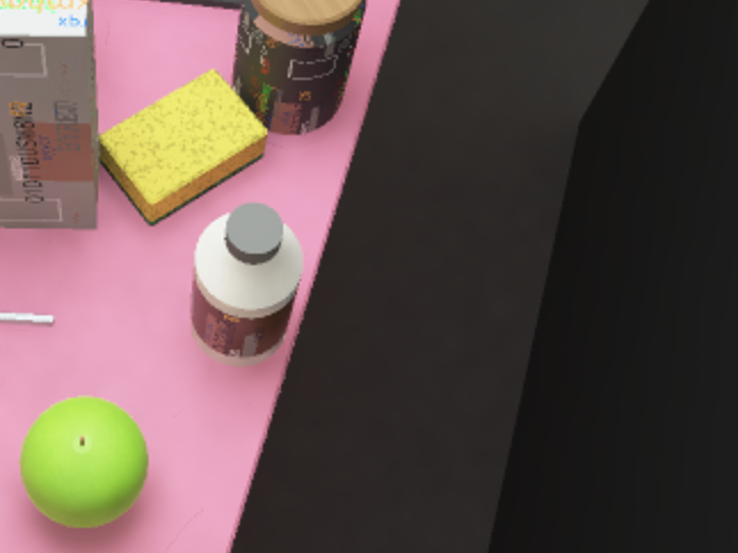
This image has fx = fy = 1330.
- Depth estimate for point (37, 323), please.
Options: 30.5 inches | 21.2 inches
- 30.5 inches
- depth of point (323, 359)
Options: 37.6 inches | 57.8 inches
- 57.8 inches
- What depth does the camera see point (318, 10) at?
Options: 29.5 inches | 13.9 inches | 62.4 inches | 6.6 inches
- 29.5 inches
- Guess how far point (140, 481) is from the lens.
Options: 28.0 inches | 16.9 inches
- 28.0 inches
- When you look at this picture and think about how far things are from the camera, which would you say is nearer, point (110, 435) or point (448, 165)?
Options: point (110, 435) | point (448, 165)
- point (110, 435)
